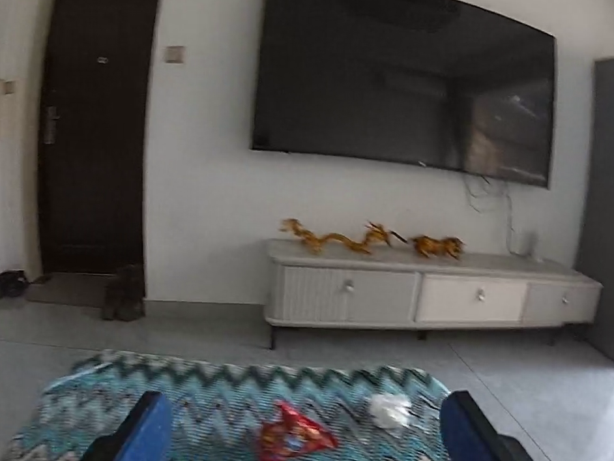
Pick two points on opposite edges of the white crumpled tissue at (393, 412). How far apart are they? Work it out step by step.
Physical span ≈ 5.8 cm
Endpoints: (367, 409), (410, 415)
Span in the image = √((410 - 367)² + (415 - 409)²) = 43 px
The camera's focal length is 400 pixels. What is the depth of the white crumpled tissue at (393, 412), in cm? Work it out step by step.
Distance = focal length · physical span / span in the image = 400 · 5.8 / 43 = 54.0 cm
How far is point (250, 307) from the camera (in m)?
1.909
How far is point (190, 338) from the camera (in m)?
1.716
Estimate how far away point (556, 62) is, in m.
1.601
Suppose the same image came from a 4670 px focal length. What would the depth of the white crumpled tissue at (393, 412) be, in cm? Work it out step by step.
Distance = focal length · physical span / span in the image = 4670 · 5.8 / 43 = 629.9 cm
